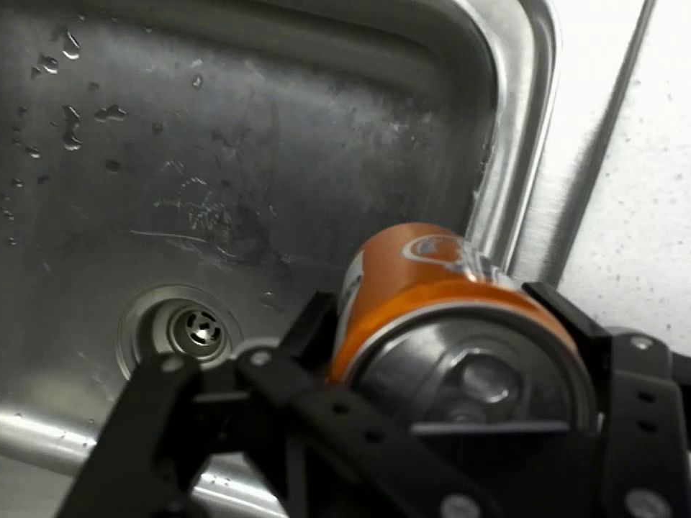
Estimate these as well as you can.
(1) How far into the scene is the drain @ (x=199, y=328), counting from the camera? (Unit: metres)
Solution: Looks like 0.466 m.
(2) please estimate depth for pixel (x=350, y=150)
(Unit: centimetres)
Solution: Depth: 38.5 cm.
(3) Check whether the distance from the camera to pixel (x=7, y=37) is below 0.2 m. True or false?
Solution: False.
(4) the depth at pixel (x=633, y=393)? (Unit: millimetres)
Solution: It's about 96 mm away.
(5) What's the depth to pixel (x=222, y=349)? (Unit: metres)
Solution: That's 0.457 m.
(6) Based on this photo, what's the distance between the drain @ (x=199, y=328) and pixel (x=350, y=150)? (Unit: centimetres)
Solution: The distance is about 21.2 cm.
